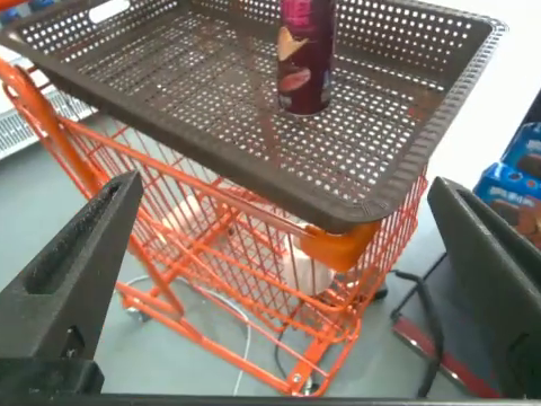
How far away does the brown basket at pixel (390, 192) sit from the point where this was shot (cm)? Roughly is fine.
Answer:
27
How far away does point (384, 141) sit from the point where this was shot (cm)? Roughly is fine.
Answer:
41
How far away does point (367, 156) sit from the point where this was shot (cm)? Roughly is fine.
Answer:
40
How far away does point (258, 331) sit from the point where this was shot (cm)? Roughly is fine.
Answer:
103
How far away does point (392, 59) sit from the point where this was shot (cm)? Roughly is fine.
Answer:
50
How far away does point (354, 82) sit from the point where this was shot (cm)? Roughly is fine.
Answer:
49
